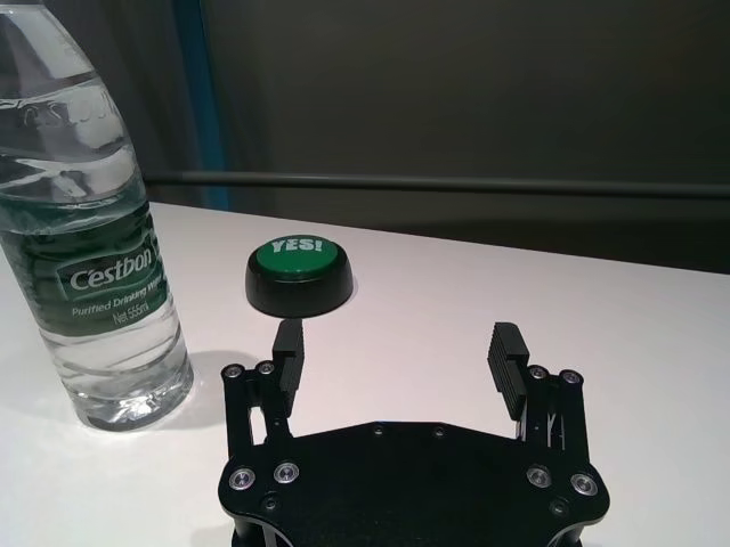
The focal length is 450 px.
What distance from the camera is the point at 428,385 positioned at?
0.943 feet

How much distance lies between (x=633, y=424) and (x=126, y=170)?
0.304m

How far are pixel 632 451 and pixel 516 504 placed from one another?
0.185m

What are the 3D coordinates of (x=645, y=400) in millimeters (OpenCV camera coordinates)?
(171, 75, 275)

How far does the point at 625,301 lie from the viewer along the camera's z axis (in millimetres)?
364

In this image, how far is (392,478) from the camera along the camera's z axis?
0.351ft

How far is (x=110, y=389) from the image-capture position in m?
0.240

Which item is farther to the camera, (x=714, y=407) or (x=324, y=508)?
(x=714, y=407)

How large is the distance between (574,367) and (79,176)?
0.994 ft

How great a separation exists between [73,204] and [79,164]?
1.7 cm

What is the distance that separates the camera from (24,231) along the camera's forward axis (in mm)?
189

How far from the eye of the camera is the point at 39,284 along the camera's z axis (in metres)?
0.202

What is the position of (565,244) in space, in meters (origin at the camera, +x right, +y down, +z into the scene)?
(0.403, -0.069, 0.913)

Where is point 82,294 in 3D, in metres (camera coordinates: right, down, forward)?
(-0.133, 0.008, 0.209)

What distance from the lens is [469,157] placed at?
867mm

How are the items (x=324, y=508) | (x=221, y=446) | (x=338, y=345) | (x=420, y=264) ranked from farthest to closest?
1. (x=420, y=264)
2. (x=338, y=345)
3. (x=221, y=446)
4. (x=324, y=508)

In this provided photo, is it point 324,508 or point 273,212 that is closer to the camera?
point 324,508

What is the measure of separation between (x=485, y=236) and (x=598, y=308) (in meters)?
0.596

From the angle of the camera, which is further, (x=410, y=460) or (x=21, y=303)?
(x=21, y=303)

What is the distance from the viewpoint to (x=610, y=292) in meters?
0.376

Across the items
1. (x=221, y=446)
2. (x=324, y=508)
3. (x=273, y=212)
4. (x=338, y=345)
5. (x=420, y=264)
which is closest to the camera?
(x=324, y=508)

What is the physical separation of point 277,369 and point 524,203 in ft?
2.729

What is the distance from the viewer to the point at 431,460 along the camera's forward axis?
11.0 cm
